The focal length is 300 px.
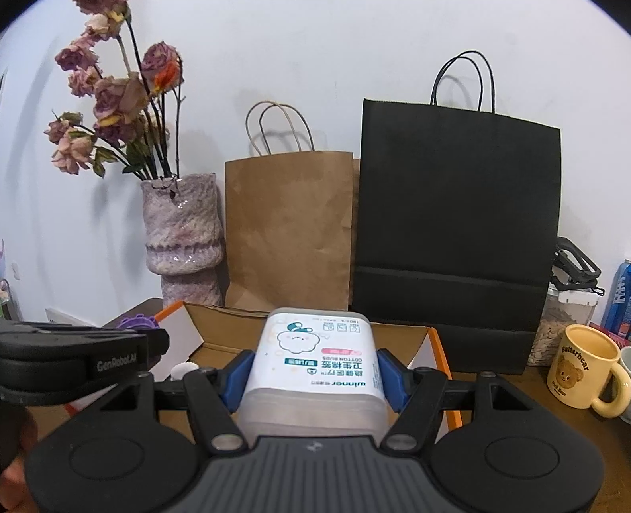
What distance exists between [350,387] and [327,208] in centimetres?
30.5

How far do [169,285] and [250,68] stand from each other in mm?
386

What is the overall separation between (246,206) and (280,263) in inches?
4.03

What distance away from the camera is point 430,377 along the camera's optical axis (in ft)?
0.28

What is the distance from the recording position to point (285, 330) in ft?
0.44

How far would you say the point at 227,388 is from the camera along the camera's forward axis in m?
0.09

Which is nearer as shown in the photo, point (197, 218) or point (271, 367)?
point (271, 367)

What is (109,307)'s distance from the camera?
66.1 centimetres

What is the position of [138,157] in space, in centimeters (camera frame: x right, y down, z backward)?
(-27.4, -16.1, -38.4)

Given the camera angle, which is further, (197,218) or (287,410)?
(197,218)

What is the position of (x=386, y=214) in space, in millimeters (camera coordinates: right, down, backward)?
(79, -48, -326)

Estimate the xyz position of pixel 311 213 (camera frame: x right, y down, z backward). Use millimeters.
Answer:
(-5, -57, -392)

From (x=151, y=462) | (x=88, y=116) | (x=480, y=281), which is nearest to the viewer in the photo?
(x=151, y=462)

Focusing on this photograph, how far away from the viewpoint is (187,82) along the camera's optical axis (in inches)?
17.88

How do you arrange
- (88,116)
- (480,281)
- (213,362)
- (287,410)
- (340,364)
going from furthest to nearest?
(88,116), (213,362), (480,281), (340,364), (287,410)

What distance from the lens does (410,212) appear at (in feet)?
1.04

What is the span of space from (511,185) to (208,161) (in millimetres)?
466

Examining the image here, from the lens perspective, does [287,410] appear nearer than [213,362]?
Yes

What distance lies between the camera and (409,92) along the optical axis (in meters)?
0.37

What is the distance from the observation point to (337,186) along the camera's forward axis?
383 millimetres

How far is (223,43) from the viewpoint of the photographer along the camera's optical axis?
41.8 cm

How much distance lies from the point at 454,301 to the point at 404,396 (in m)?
0.27

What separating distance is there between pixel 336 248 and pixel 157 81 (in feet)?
0.98
